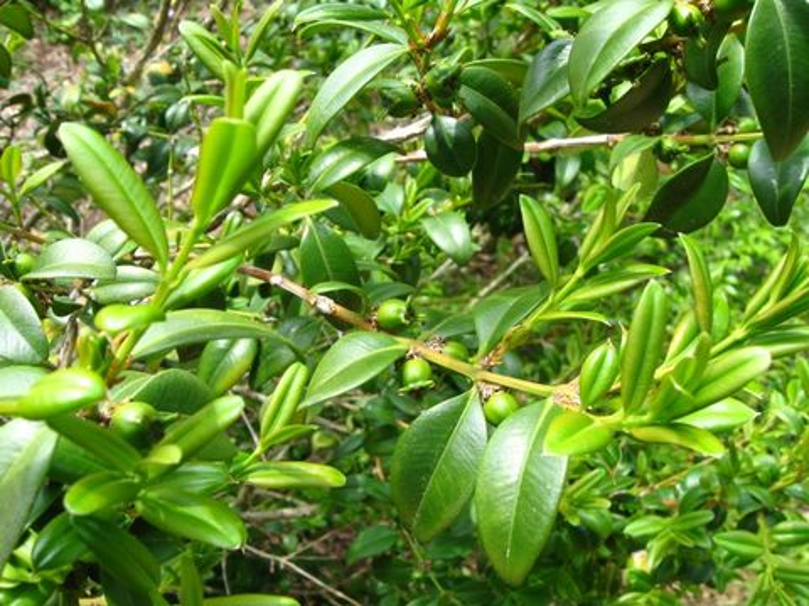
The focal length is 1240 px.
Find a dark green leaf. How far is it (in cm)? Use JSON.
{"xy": [439, 463], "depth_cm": 26.3}
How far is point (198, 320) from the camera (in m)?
0.24
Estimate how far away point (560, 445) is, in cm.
21.8
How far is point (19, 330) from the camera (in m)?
0.25
